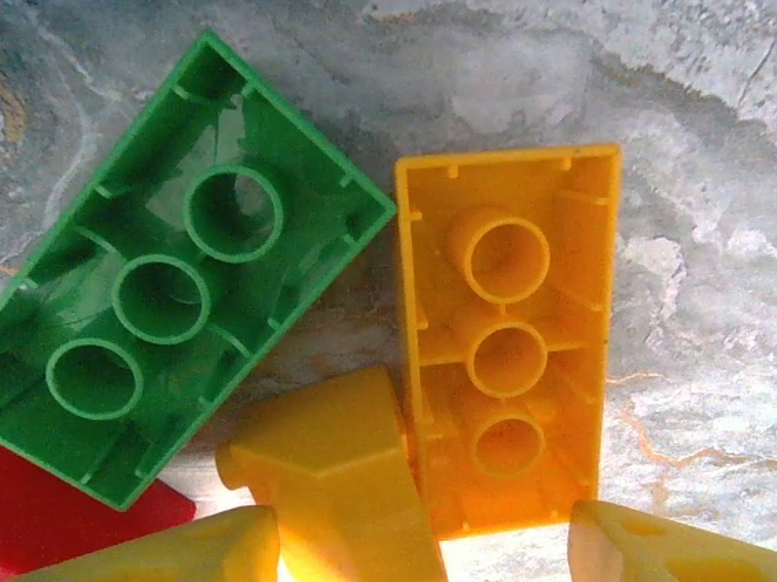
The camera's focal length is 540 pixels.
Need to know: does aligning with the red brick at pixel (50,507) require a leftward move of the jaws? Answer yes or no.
yes
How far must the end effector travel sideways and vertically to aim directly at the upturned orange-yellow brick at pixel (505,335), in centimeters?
1 right and 3 up
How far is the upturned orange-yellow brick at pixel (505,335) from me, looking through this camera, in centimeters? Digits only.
9
